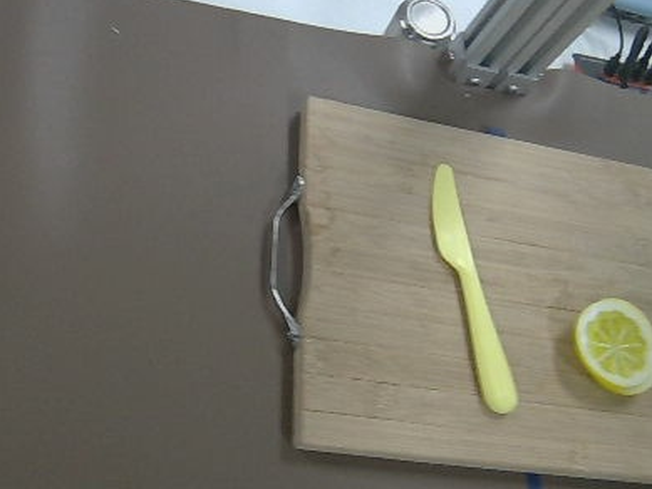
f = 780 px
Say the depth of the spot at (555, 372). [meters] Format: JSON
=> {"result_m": 0.524}
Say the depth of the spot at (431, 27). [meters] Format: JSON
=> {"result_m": 0.708}
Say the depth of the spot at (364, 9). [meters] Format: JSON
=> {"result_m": 0.759}
